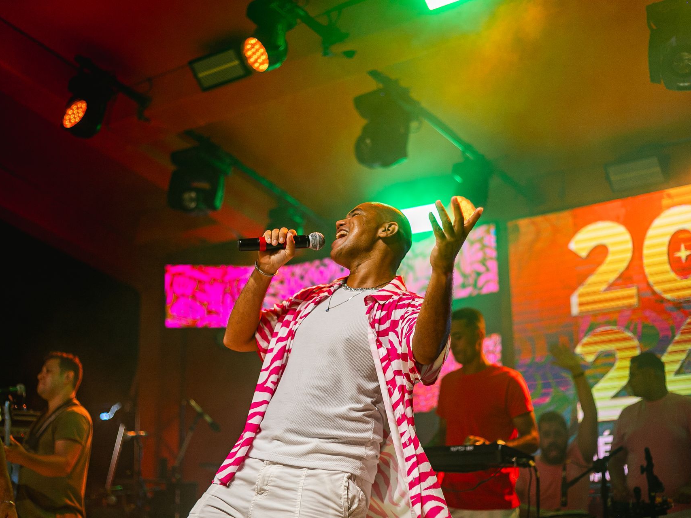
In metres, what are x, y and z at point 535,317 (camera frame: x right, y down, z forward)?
(1.84, 0.56, 6.97)

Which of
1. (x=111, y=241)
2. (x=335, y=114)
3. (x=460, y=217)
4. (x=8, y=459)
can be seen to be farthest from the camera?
(x=111, y=241)

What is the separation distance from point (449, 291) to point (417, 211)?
5870mm

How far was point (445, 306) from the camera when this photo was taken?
6.03 ft

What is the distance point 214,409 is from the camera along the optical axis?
8.44 m

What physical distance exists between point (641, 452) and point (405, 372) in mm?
3217

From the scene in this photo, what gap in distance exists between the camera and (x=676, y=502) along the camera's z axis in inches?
166

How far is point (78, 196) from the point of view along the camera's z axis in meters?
7.55

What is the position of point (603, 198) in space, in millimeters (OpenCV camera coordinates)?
(2499, -590, 6977)

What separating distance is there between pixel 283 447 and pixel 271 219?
557cm

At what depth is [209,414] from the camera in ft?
27.7

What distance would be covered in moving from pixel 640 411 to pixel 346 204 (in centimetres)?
436

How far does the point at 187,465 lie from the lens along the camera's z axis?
8.25m

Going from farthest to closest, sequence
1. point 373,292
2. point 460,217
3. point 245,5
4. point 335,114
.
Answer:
point 335,114 > point 245,5 > point 373,292 > point 460,217

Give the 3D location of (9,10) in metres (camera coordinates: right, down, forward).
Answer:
(-2.42, -1.79, 5.17)

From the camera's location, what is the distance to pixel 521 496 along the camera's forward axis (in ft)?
20.8

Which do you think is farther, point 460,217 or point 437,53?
point 437,53

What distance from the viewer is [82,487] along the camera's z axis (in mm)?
4258

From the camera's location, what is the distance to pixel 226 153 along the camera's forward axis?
23.0 feet

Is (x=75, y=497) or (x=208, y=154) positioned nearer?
(x=75, y=497)

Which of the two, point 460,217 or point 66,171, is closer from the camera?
point 460,217

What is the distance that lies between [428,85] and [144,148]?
107 inches

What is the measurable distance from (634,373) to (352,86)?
3.09 metres
